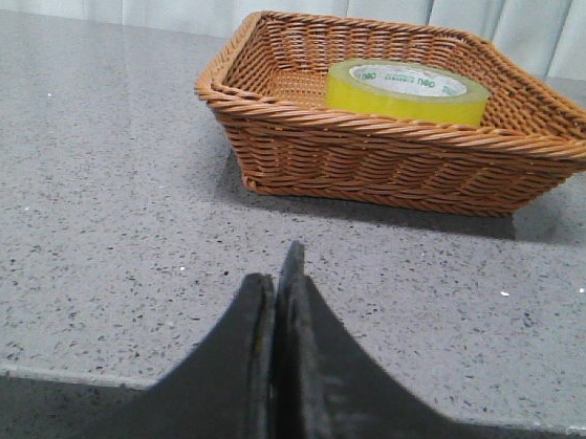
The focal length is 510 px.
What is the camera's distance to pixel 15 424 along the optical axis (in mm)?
190

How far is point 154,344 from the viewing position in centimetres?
20.3

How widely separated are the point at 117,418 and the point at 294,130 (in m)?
0.221

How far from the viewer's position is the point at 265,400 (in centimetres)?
8.3

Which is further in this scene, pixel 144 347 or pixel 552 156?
pixel 552 156

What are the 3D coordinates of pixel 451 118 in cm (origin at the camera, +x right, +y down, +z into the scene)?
(9.8, -6.2, 31.9)

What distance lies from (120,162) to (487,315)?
240mm

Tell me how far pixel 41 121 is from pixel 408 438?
1.296 ft

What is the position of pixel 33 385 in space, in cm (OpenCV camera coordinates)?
(-9.2, 5.8, 18.4)

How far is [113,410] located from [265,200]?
158mm

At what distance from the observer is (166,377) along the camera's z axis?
74mm

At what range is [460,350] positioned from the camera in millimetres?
222

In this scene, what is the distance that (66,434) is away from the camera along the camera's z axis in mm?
192

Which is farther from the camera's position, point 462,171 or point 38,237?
point 462,171

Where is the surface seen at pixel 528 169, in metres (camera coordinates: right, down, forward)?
(0.128, -0.027, 0.282)

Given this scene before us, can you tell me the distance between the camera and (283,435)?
86 millimetres

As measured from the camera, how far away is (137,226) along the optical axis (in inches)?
10.77

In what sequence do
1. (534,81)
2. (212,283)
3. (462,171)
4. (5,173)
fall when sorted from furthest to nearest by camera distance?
1. (534,81)
2. (5,173)
3. (462,171)
4. (212,283)

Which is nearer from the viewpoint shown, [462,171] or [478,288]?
[478,288]

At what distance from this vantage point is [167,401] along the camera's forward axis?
0.219 ft

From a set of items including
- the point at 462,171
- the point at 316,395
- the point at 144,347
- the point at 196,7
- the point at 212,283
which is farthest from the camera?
the point at 196,7

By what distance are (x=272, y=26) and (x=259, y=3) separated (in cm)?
19.3

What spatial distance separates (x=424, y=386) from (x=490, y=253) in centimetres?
12.0
